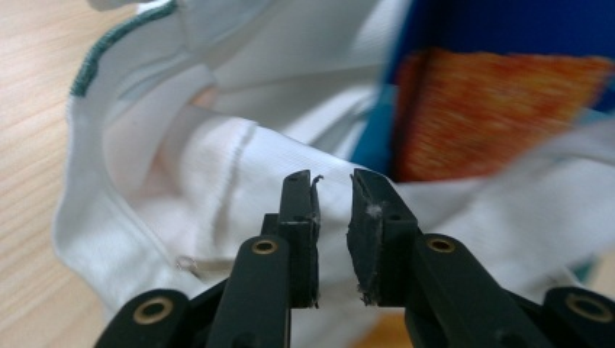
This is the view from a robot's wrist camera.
- depth at the surface at column 61, row 306: 13 cm.
- the surface at column 222, row 303 ↔ the surface at column 61, row 306 distance: 12 cm.
- the surface at column 151, row 158 camera depth: 16 cm.
- farther target (the surface at column 168, row 184, the surface at column 222, row 303): The surface at column 168, row 184.
- camera range to the surface at column 395, row 300: 8 cm.
- the surface at column 238, row 166 depth value: 14 cm.
- the surface at column 187, row 167 camera depth: 15 cm.
